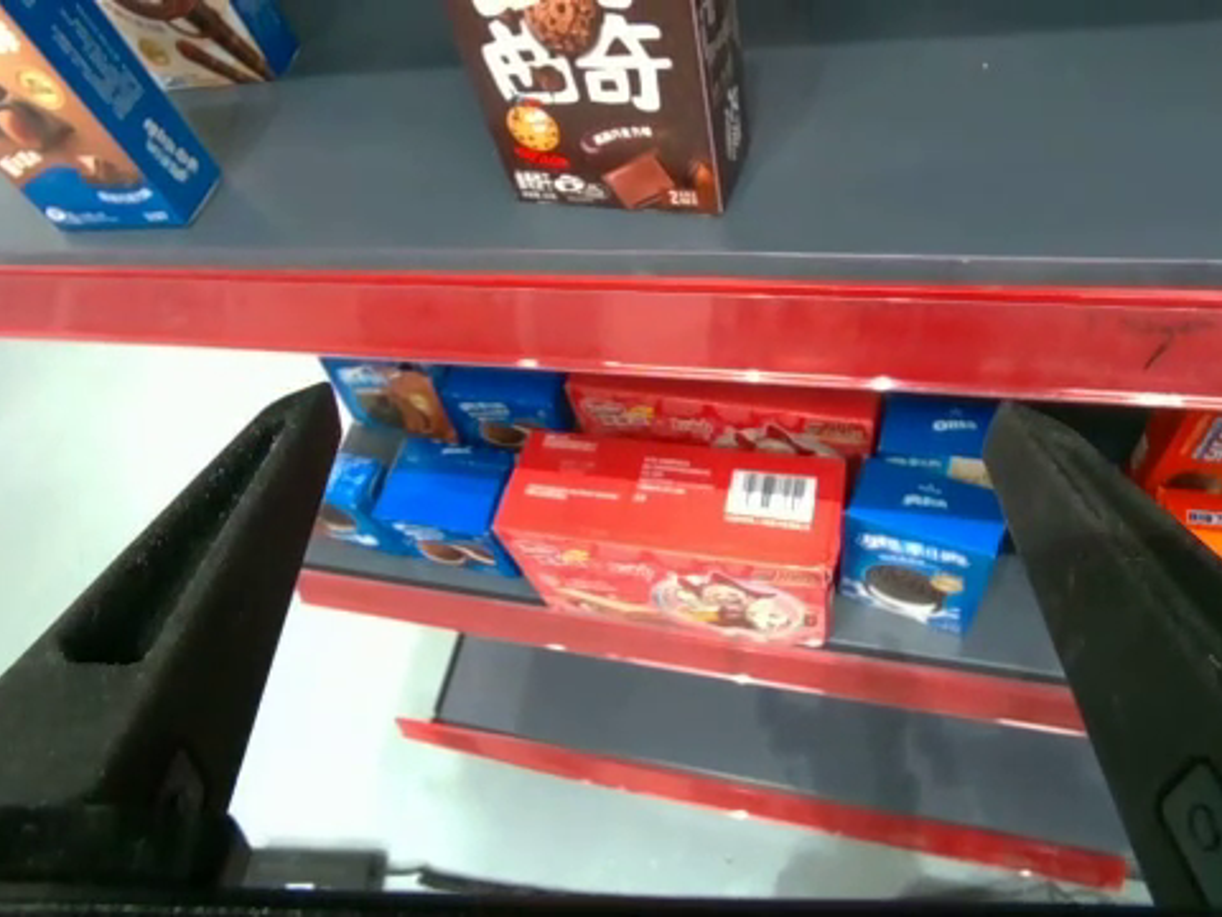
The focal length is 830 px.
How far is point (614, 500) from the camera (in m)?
0.59
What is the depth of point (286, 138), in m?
0.42
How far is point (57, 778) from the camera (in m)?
0.07
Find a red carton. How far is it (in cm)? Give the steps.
Location: (673, 536)
Opposite edges: (497, 521), (837, 554)
Apparent size = sqrt((837 - 497)^2 + (554 - 521)^2) = 342 px
True size: about 23.7 cm
Distance from the camera = focal length * true size / apparent size = 830 * 23.7 / 342 = 57.5 cm
